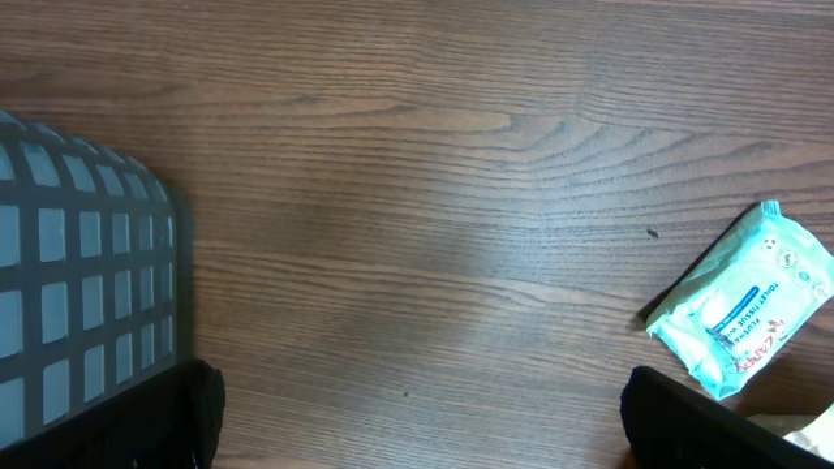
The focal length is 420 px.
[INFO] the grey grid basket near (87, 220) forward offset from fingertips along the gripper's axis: 0.122 m
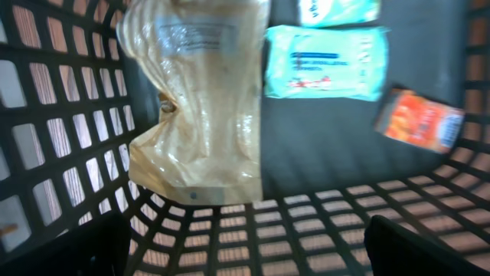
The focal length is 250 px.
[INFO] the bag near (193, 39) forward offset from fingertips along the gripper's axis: 0.157 m
